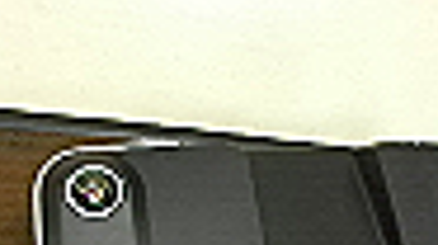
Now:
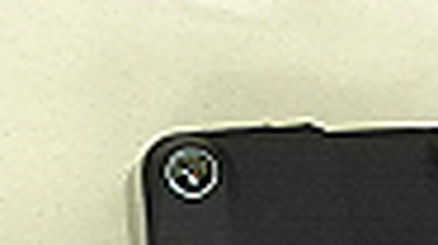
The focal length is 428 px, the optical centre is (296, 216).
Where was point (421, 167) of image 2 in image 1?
[337, 186]
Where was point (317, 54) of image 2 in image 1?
[247, 68]
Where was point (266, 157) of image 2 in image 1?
[175, 175]
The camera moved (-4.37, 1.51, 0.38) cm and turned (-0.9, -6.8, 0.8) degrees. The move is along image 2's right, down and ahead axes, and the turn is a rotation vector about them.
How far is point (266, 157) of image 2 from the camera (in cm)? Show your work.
Match in image 1: (175, 175)
Lens distortion: small
With the camera's turn undone = (175, 175) rotated by (0.9, 6.8, -0.8) degrees = (228, 171)
Parallax in x = 228 - 266 = -38 px
Pixels from centre = 228 - 296 = -68 px
Depth = (focal length * move right - pixels from centre * move ahead) / parallax = (428 * (-4.37) - (-68) * 0.38) / (-38) = (-1870.36 - (-25.84)) / (-38) = -1844.52 / (-38) = 48.5 cm
